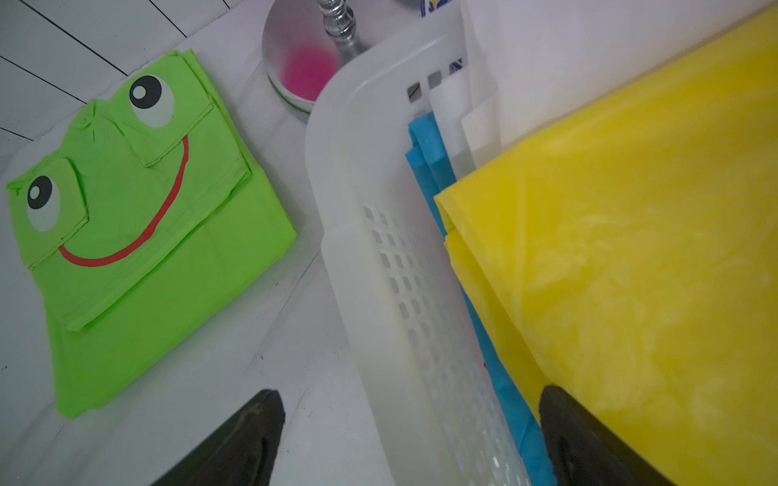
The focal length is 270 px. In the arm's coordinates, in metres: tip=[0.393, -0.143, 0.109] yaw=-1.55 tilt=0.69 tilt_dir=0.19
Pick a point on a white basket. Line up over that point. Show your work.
White basket: at (347, 127)
Where the gripper would land: (398, 397)
Gap right in the image ≈ -0.022 m
Gap up in the image ≈ 0.101 m
Image right, in the arm's axes = (cos(yaw), sin(yaw)) = (cos(-1.55), sin(-1.55)) = (0.021, -1.000)
Image up, in the arm's axes = (-sin(yaw), cos(yaw)) = (1.000, 0.021)
Move = gap right · image right + gap up · image up = -0.022 · (0.021, -1.000) + 0.101 · (1.000, 0.021) = (0.101, 0.024) m
Target = tip + move = (0.393, -0.143) + (0.101, 0.024) = (0.494, -0.119) m
Length of the move = √(0.101² + 0.024²) = 0.104 m
Lined up before moving (within 0.02 m)? 0.104 ≥ 0.02, so no
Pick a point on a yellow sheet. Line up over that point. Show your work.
Yellow sheet: at (612, 241)
Where the gripper would land: (398, 397)
Gap right in the image ≈ 0.080 m
Gap up in the image ≈ 0.050 m
Image right, in the arm's axes = (cos(yaw), sin(yaw)) = (cos(-1.55), sin(-1.55)) = (0.021, -1.000)
Image up, in the arm's axes = (-sin(yaw), cos(yaw)) = (1.000, 0.021)
Move = gap right · image right + gap up · image up = 0.080 · (0.021, -1.000) + 0.050 · (1.000, 0.021) = (0.052, -0.079) m
Target = tip + move = (0.393, -0.143) + (0.052, -0.079) = (0.445, -0.222) m
Length of the move = √(0.052² + (-0.079)²) = 0.095 m
Lined up before moving (within 0.02 m)? 0.095 ≥ 0.02, so no
